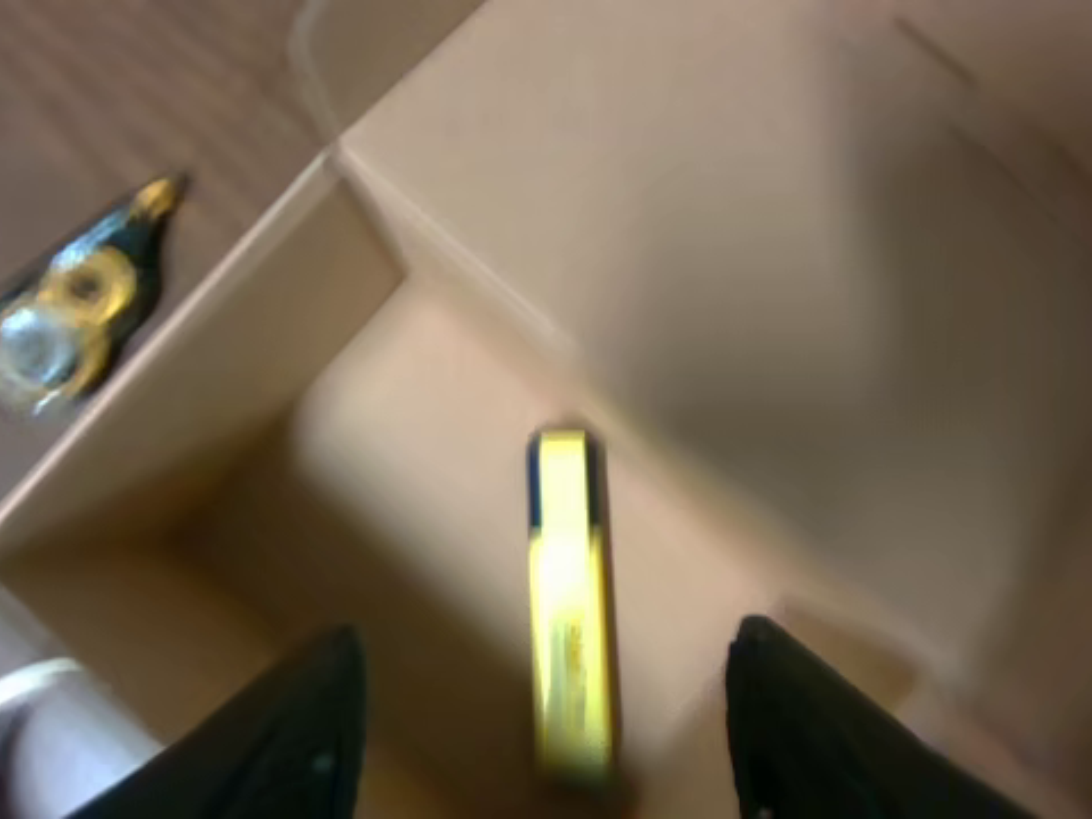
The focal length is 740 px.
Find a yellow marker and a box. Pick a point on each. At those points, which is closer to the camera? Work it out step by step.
Yellow marker: pixel (565, 499), depth ≈ 25.1 cm
Box: pixel (688, 224), depth ≈ 17.8 cm
Depths: 17.8 < 25.1
Answer: box
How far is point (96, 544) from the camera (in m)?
0.213
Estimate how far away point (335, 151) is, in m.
0.177
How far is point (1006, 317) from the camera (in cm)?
17.7
